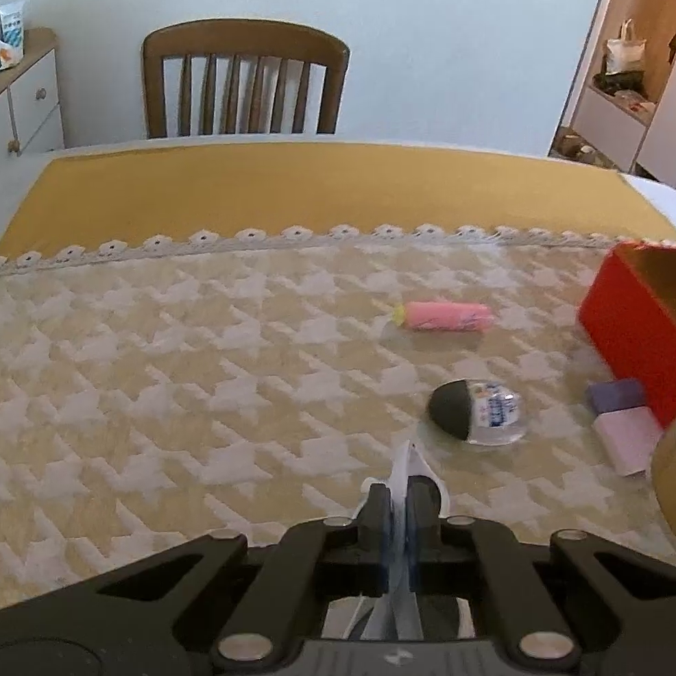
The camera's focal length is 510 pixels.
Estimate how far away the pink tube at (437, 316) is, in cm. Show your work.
Actual size ≈ 6.4 cm
Opposite edges: (393, 316), (492, 316)
Size in the image = 492 - 393 = 99 px
Depth = focal length · actual size / size in the image = 510 · 6.4 / 99 = 33.0 cm
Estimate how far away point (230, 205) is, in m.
0.385
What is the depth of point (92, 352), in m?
0.264
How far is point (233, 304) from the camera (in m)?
0.311
